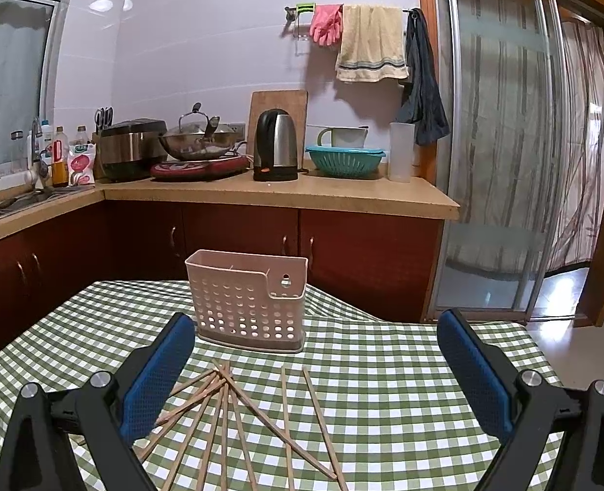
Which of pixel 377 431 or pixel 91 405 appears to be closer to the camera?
pixel 91 405

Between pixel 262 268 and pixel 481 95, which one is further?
pixel 481 95

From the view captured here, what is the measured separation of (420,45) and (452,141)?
470 millimetres

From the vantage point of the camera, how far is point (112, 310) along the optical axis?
540 millimetres

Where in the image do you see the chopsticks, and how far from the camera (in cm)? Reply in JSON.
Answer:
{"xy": [244, 430], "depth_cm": 31.7}

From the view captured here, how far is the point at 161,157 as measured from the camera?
1.124 m

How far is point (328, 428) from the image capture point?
12.82 inches

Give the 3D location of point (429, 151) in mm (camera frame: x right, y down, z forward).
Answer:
(529, -389, 1126)

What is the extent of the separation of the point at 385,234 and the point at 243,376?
508 millimetres

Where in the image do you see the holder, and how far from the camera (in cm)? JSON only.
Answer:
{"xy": [249, 298], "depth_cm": 43.7}

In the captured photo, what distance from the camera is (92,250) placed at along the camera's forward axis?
877 mm

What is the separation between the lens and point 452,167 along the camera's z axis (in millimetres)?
1239

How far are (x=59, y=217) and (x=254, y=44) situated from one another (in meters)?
1.100

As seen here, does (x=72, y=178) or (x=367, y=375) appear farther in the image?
(x=72, y=178)

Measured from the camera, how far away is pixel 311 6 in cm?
97.6

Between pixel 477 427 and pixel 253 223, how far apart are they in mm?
706

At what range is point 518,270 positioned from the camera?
145.8 centimetres

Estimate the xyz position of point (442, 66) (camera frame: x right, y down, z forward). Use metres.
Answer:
(0.650, -0.832, 1.100)

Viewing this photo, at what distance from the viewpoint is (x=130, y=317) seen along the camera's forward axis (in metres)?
0.527
